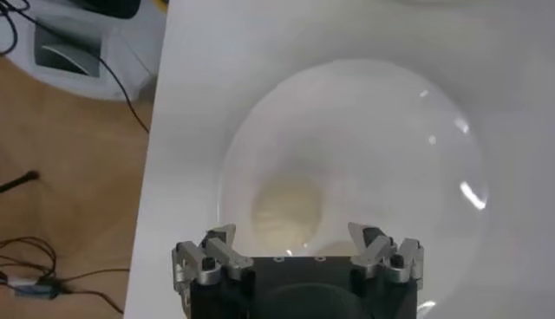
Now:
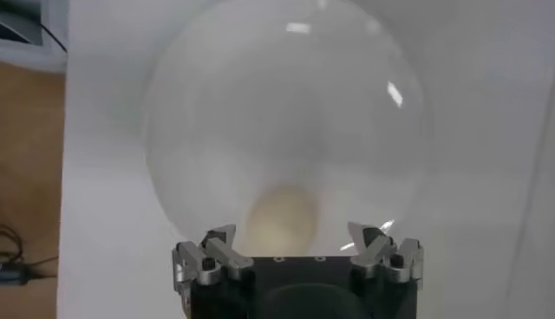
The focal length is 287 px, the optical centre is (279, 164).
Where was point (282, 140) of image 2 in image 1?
[344, 200]
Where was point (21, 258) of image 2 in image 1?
[54, 273]
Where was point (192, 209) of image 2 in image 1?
hidden
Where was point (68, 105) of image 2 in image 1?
[149, 159]
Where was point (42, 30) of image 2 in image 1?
[100, 64]
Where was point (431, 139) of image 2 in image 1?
[490, 203]
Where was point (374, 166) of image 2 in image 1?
[432, 228]
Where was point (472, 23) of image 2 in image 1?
[534, 92]
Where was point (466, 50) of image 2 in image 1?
[527, 118]
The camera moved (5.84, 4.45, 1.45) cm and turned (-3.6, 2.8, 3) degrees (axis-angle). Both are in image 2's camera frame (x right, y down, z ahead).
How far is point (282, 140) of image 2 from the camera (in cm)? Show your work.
Match in image 1: (344, 200)
Lens distortion: small
Without the rotation = (344, 200) rotated by (3.6, -2.8, -3) degrees = (330, 179)
Disparity in x = 330 - 282 = 48 px
Pixels from centre = 330 - 279 = 51 px
Depth = (focal length * move right - pixels from centre * move ahead) / disparity = (287 * 5.84 - 51 * 1.45) / 48 = (1676.08 - 73.95) / 48 = 1602.13 / 48 = 33.4 cm
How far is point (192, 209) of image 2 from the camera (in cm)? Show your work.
Match in image 1: hidden, so can't triangulate
Depth by eye ~ 31.9 cm
